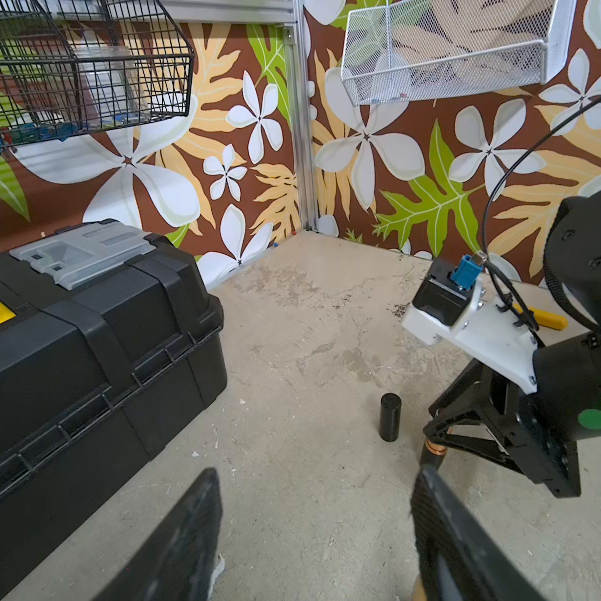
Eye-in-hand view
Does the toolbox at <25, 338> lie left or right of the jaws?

Left, no doubt.

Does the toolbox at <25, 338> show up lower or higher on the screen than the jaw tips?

In the picture, the toolbox at <25, 338> appears higher than the jaw tips.

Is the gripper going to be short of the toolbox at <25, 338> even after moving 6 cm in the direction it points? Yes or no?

Yes

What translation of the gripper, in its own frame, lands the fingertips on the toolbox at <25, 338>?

Shift 20.5 cm to the left, 4.3 cm down and 13.4 cm forward.

